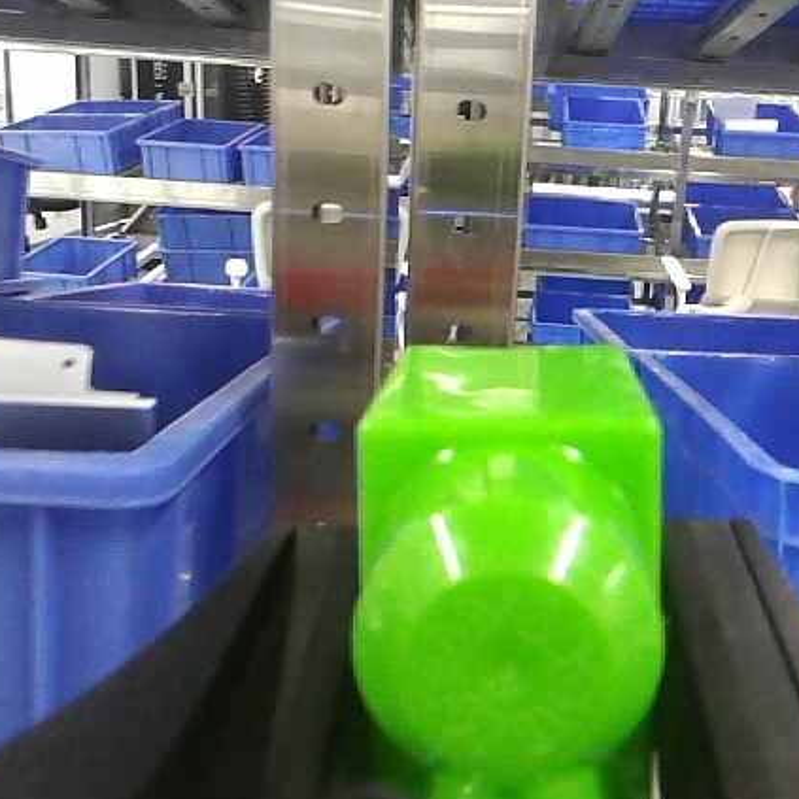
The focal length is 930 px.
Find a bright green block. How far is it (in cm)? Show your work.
Pixel: (510, 624)
Edges: (363, 579), (658, 579)
Span in the image = 658 - 363 = 295 px
Actual span ≈ 2.8 cm
Distance = focal length * actual span / span in the image = 930 * 2.8 / 295 = 8.8 cm
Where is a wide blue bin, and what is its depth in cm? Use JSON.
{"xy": [57, 558], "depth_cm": 32.4}
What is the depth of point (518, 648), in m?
0.09
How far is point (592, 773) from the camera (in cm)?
9.1
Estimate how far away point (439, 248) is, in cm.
38.6
